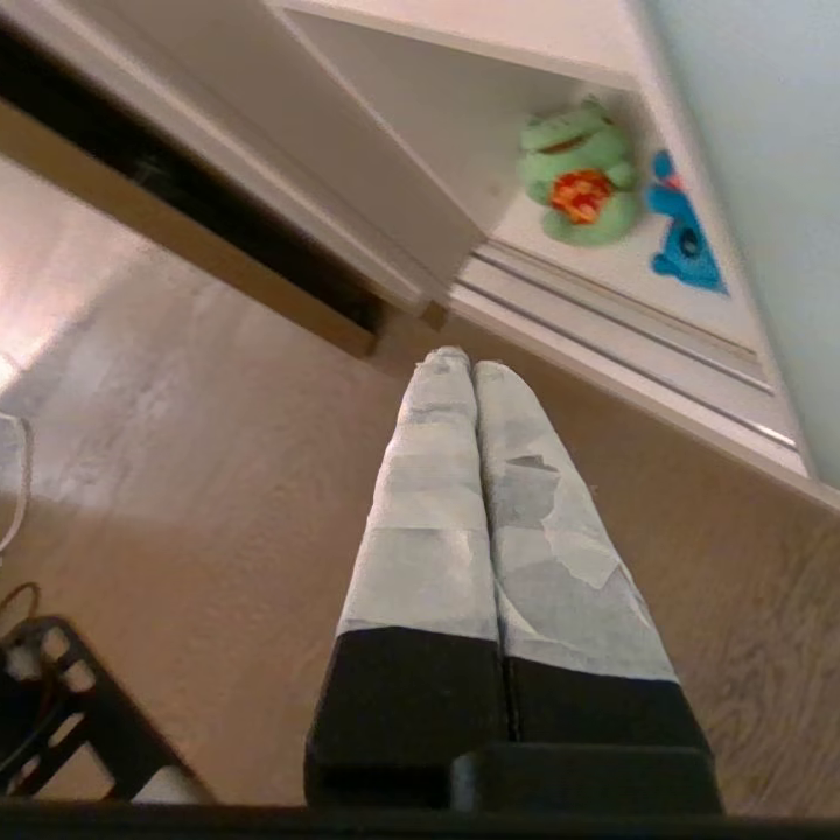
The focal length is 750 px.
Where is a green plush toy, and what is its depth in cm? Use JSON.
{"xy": [578, 173], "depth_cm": 87.3}
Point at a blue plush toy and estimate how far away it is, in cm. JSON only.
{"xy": [687, 260], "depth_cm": 77.4}
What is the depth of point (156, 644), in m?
1.263
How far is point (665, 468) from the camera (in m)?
0.885
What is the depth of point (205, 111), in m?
0.682
